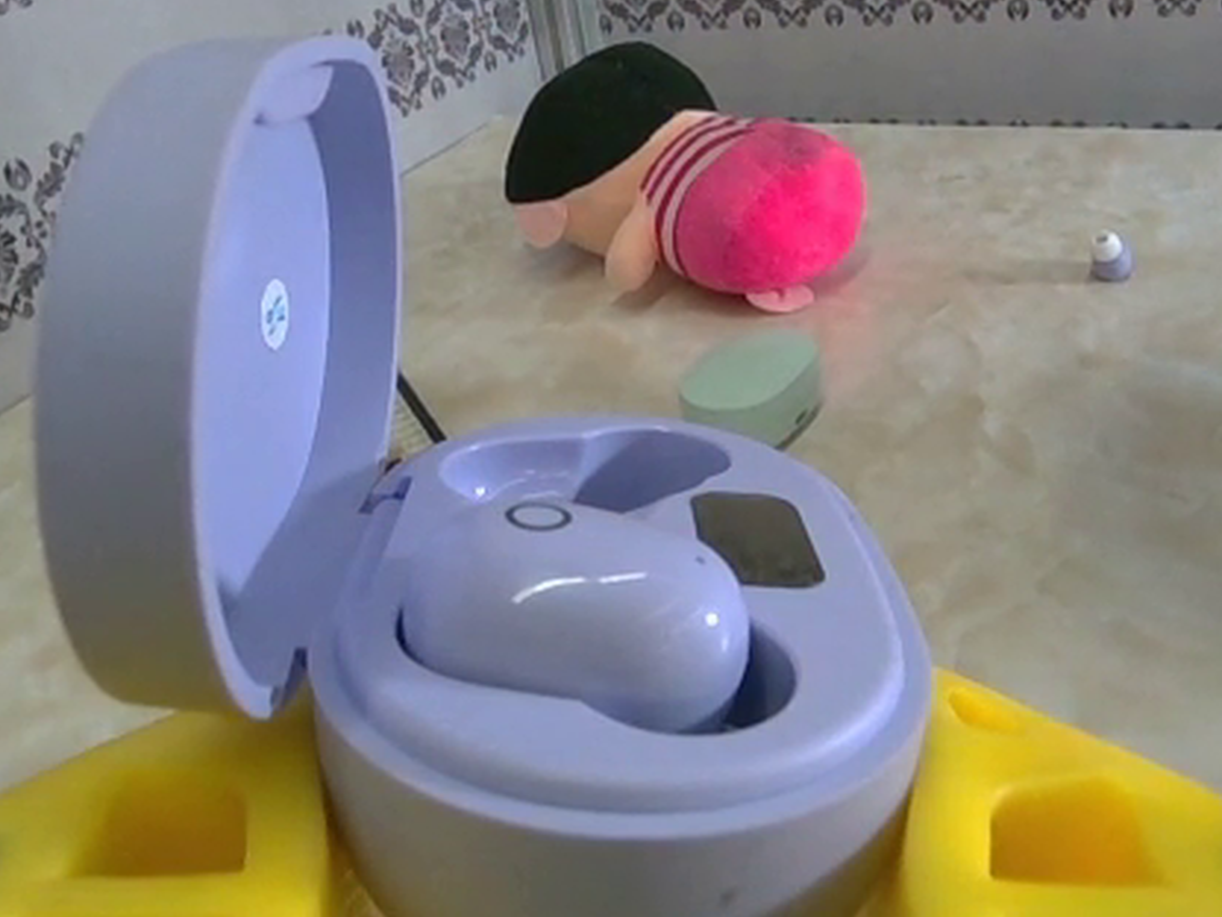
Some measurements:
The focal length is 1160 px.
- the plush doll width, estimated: 0.090 meters.
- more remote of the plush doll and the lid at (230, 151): The plush doll.
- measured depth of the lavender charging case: 0.057 meters.
